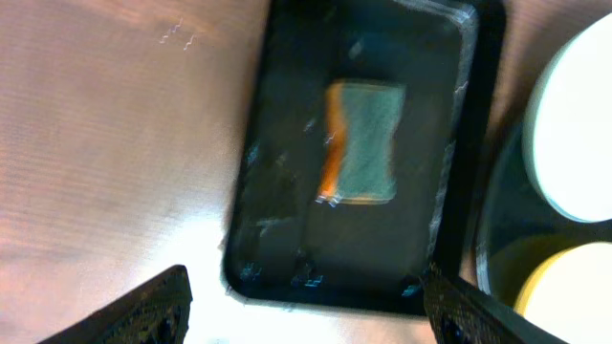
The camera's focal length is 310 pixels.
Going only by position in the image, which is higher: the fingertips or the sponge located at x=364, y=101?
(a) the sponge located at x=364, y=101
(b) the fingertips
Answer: a
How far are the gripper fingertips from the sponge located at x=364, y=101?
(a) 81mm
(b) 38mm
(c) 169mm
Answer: c
